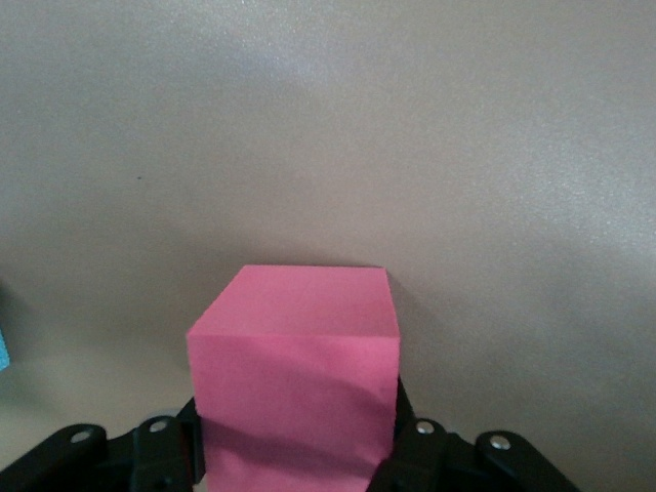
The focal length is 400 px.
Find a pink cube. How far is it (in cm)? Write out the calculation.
Position in the image: (294, 347)
Edges: (193, 378), (397, 378)
Span in pixels = 397 - 193 = 204 px
Actual span: about 5.7 cm
Distance = focal length * actual span / span in pixels = 400 * 5.7 / 204 = 11.2 cm
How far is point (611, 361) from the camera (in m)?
0.164
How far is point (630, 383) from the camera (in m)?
0.165
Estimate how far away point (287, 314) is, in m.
0.118
